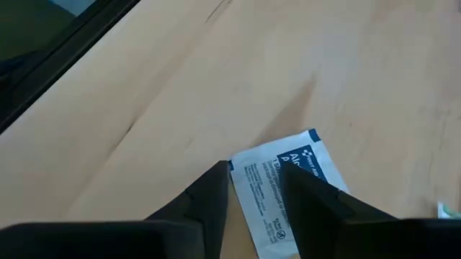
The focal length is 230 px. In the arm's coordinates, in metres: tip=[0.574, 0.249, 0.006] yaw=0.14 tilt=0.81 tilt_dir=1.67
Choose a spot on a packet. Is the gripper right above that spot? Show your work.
Packet: pixel (245, 179)
Spot straight below the gripper: (257, 168)
Offset right in the image ≈ -0.006 m
Offset up in the image ≈ -0.005 m
Image right, in the arm's axes = (cos(yaw), sin(yaw)) = (cos(0.14), sin(0.14)) = (0.990, 0.140)
Image up, in the arm's axes = (-sin(yaw), cos(yaw)) = (-0.140, 0.990)
Move = offset right · image right + offset up · image up = -0.006 · (0.990, 0.140) + (-0.005) · (-0.140, 0.990) = (-0.005, -0.006) m
New position = tip + move = (0.574, 0.249) + (-0.005, -0.006) = (0.569, 0.243) m
Length of the move = √((-0.005)² + (-0.006)²) = 0.008 m
Lined up (within 0.02 m)? 0.008 < 0.02, so yes
